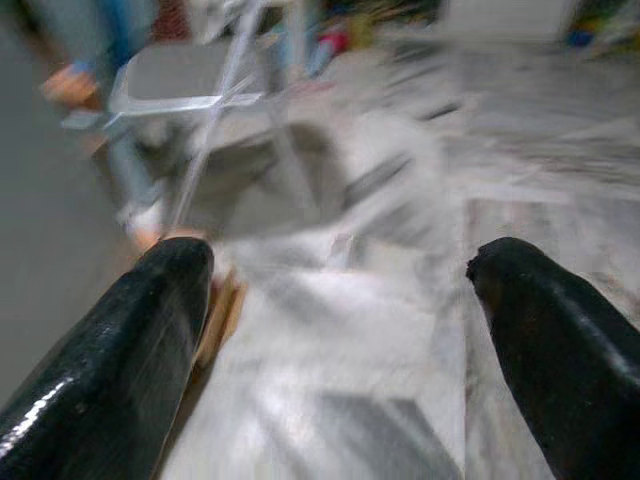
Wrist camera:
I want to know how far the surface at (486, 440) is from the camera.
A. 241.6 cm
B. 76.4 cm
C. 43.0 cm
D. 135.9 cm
B.

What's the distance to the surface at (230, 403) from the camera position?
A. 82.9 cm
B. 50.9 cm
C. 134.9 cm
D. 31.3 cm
A.

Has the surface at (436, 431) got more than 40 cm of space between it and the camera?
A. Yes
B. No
A.

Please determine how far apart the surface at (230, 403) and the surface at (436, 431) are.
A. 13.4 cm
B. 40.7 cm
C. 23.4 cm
B.

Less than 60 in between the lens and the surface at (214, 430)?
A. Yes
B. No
A.

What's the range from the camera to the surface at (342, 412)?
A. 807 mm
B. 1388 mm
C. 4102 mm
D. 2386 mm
A.

